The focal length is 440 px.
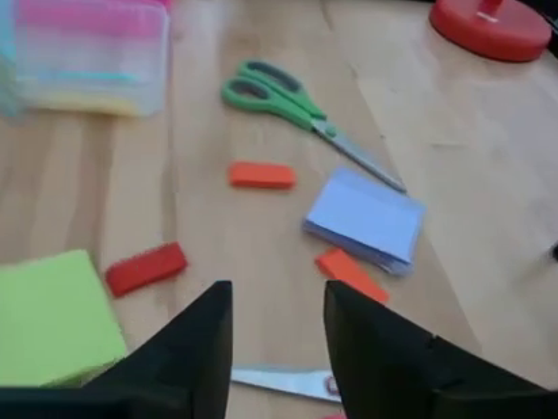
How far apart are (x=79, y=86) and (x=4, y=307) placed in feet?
0.67

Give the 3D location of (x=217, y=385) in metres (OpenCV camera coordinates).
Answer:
(-0.011, 0.031, 0.076)

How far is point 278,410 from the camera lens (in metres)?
0.23

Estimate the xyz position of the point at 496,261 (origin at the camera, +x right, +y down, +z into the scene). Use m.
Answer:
(0.158, 0.038, 0.337)

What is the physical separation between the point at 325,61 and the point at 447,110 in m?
0.13

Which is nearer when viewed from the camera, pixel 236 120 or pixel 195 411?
pixel 195 411

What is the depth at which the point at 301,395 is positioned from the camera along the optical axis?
0.24 meters

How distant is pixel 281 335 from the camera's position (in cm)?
25.8

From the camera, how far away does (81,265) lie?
251mm

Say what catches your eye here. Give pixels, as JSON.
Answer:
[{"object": "clear box", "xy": [31, 37]}]

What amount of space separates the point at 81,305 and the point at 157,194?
0.10 m

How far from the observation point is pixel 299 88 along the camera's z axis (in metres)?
0.42

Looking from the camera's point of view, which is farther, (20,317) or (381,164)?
(381,164)

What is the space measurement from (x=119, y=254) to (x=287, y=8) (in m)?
0.40

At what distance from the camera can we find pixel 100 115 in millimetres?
350

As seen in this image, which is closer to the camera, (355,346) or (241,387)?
(355,346)

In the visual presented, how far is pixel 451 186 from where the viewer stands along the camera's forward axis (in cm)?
38.4

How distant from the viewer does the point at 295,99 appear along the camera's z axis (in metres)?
0.40
